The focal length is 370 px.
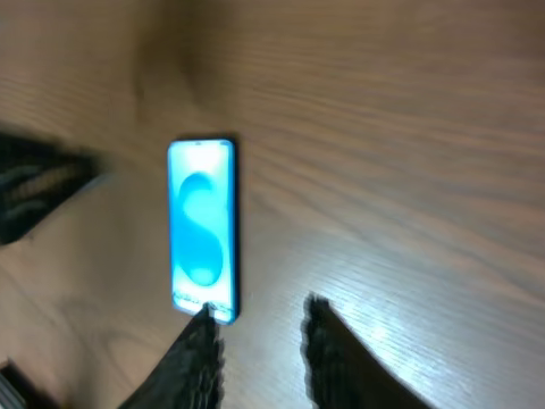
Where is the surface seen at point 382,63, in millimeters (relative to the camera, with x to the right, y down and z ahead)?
(70, -90, 239)

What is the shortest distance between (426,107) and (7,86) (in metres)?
0.542

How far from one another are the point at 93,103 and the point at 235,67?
19.3 centimetres

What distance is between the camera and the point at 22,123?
47.5cm

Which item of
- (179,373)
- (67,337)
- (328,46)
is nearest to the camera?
(179,373)

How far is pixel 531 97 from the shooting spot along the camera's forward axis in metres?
0.203

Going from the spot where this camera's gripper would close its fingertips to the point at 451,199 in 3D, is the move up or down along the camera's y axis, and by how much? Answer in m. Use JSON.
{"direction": "up", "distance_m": 0.037}

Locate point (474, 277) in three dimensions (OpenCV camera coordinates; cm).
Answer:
(11.9, 4.3, 22.5)

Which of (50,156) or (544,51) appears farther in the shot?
(50,156)

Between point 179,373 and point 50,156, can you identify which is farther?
point 50,156

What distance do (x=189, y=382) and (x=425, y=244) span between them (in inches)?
8.12

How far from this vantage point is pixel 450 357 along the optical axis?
236 millimetres

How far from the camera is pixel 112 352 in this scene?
420mm

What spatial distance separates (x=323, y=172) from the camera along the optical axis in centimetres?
26.6

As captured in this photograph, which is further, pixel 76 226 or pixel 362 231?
pixel 76 226

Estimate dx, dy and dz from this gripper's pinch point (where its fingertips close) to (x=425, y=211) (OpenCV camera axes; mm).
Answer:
(101, -30, 140)

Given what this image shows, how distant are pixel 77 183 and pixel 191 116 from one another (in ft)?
0.394

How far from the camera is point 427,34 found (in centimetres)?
22.5

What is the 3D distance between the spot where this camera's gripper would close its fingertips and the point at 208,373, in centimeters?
2.0

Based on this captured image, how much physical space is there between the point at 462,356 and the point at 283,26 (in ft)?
0.825

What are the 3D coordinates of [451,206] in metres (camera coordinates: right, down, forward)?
(0.107, 0.001, 0.227)

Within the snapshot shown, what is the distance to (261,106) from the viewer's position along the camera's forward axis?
0.937 ft

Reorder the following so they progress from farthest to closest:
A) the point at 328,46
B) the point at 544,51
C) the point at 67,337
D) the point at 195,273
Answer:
the point at 67,337, the point at 195,273, the point at 328,46, the point at 544,51

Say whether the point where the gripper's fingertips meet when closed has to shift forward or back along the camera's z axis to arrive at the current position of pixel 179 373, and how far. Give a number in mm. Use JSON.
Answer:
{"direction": "back", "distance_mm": 30}

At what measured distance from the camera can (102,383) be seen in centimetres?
43.8

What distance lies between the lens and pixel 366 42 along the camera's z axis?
243mm

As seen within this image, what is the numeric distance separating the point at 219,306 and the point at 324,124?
6.87 inches
